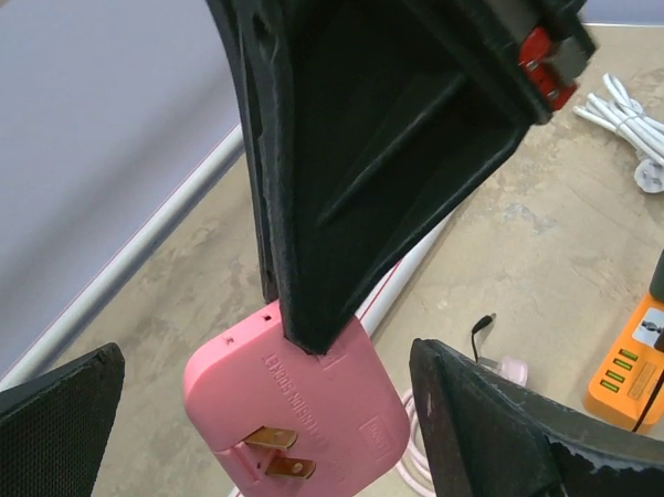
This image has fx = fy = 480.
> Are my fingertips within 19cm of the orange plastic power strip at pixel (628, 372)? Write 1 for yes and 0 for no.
0
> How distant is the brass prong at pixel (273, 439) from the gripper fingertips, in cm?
I'd put it at 2.8cm.
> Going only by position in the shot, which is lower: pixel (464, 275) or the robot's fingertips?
The robot's fingertips are lower in the shot.
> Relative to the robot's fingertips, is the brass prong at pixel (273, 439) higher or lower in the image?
In the image, the brass prong at pixel (273, 439) appears lower than the robot's fingertips.
